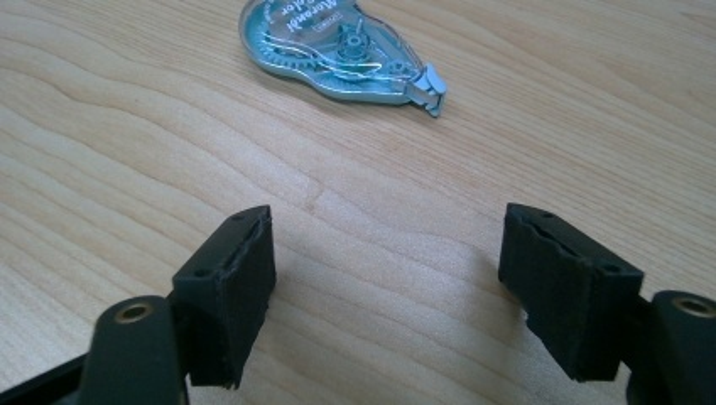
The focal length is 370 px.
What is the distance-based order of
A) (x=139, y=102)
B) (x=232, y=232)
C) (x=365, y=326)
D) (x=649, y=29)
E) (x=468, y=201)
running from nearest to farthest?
(x=232, y=232) → (x=365, y=326) → (x=468, y=201) → (x=139, y=102) → (x=649, y=29)

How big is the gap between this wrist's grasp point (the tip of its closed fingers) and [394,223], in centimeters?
0.4

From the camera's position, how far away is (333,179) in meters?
0.124

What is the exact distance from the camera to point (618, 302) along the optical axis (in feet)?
0.203

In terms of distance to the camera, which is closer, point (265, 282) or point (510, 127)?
point (265, 282)

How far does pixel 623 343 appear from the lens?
0.208 ft

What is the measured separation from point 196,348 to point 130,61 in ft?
0.464

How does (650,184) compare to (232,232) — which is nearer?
(232,232)

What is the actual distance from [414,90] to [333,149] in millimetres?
36

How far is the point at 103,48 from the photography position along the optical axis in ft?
0.518

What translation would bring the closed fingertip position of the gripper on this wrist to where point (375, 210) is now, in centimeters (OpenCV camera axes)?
(-0.3, -0.4, 0.5)

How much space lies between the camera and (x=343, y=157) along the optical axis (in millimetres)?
128

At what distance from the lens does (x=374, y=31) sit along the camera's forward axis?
0.468ft

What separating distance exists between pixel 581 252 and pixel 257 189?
0.304ft

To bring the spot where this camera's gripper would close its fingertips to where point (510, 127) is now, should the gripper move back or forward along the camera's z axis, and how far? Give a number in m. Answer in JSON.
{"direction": "forward", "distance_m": 0.024}

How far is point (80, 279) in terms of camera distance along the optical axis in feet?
0.346

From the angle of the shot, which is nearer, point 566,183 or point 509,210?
point 509,210

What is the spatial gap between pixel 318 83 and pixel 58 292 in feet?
0.347

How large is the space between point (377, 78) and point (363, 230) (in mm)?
59

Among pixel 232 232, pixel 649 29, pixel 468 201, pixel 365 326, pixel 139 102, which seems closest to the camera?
pixel 232 232

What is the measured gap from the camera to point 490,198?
0.121 meters

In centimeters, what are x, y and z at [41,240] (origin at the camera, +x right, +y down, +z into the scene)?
(-9.7, 1.2, 11.1)

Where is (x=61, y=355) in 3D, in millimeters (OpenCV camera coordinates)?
(-77, 40, 95)

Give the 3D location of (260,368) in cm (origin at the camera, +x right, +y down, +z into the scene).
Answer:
(-2.5, 4.3, 9.4)

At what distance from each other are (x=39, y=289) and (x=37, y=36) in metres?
0.124

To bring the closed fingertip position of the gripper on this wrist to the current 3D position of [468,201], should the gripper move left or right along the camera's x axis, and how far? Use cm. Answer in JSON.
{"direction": "right", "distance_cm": 2.7}

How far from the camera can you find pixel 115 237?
112 mm
